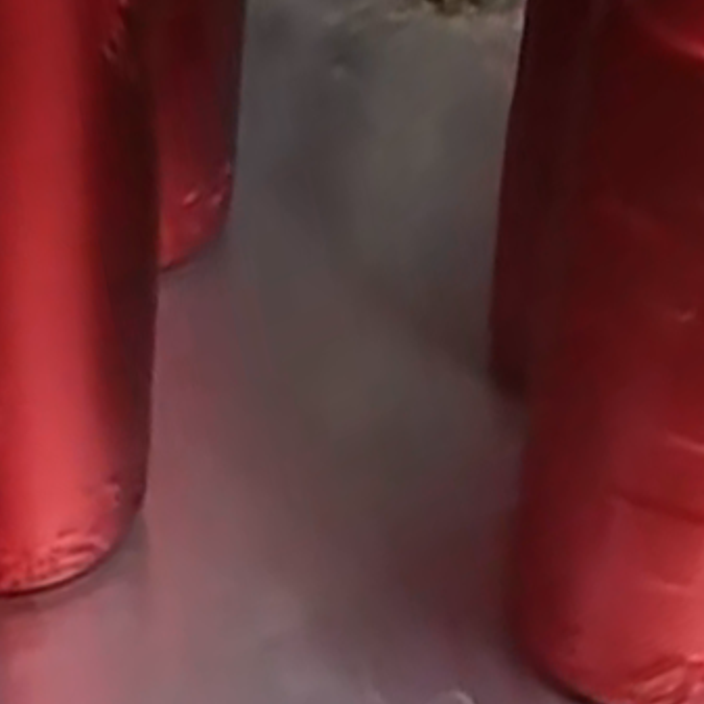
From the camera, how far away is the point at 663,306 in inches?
13.06

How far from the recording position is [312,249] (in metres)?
0.65

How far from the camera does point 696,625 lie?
36.8cm

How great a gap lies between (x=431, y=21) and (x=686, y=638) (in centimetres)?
40.2

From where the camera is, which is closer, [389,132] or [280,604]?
[280,604]

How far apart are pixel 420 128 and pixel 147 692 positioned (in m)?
0.38

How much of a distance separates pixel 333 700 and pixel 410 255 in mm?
335

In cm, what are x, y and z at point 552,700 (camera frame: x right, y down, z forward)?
(4.9, 8.6, 39.6)

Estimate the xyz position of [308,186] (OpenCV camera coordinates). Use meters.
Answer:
(-0.018, -0.069, 0.674)

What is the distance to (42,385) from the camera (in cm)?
37.3

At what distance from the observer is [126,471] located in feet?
1.37

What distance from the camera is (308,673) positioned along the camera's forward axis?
0.41 metres

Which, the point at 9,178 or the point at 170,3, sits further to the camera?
the point at 170,3

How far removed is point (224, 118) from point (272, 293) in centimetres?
8.9

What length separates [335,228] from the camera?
0.68 metres

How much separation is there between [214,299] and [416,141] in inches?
8.24

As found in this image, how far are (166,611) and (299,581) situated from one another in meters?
0.04

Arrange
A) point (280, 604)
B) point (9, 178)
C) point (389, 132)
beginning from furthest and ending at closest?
1. point (389, 132)
2. point (280, 604)
3. point (9, 178)

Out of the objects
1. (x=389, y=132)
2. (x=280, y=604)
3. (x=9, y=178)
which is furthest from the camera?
(x=389, y=132)

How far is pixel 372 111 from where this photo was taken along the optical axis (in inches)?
27.50

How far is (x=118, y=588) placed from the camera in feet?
1.36

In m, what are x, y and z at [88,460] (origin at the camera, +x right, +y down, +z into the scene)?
(-0.066, 0.027, 0.400)
